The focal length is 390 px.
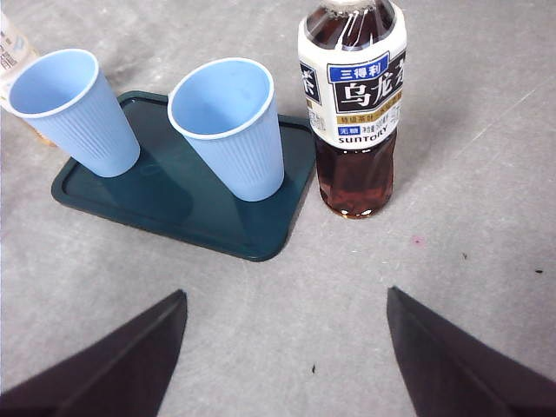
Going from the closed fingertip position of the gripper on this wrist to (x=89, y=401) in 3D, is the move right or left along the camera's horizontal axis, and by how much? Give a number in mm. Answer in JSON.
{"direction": "left", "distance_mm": 37}

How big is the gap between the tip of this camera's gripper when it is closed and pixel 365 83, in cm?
13.5

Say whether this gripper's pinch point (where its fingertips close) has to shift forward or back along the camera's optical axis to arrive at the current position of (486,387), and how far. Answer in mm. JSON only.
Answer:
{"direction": "back", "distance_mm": 52}

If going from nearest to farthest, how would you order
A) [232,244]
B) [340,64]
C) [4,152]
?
[340,64] < [232,244] < [4,152]

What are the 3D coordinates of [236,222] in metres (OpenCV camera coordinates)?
(-0.044, 0.014, 0.357)

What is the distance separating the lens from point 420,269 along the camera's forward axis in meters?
0.309

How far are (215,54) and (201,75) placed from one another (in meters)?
0.194

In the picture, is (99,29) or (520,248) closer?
(520,248)

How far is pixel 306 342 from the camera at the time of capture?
0.297 meters

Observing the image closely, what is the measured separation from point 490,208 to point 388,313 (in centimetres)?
24.8

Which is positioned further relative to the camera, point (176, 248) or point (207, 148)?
point (176, 248)

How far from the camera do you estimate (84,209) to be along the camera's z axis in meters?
0.393

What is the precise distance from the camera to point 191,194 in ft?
1.255

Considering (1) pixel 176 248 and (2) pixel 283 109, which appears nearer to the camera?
(1) pixel 176 248

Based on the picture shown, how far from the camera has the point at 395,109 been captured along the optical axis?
0.240 meters

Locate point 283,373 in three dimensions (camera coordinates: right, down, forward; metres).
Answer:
(-0.001, 0.122, 0.289)

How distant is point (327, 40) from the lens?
0.668 feet

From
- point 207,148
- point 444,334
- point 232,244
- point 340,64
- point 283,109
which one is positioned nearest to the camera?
point 444,334

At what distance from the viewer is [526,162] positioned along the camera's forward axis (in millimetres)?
339

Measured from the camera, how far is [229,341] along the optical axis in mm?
307

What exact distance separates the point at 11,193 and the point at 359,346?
39.8 cm

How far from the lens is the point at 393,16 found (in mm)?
198

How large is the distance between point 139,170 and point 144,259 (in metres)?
0.103

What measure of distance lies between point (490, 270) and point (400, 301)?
22.8cm

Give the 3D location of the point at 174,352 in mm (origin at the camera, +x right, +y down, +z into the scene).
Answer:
(-31, 41, 111)

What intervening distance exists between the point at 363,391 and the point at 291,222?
146 millimetres

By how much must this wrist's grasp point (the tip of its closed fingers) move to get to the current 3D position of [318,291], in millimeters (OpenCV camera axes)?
(26, 38, 192)
